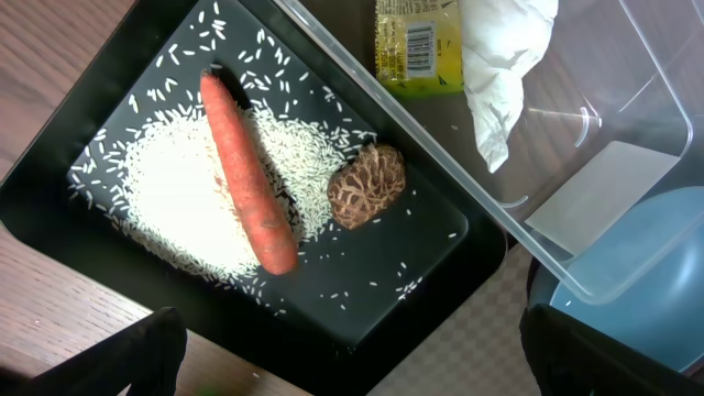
Q: Which arrow key, left or right, moves a cursor on this image from the carrot toward the wrapper? Return JSON.
A: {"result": "right"}
Q: Knock the wrapper into the carrot: which way does the carrot go on camera, left or right? Return JSON.
A: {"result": "left"}
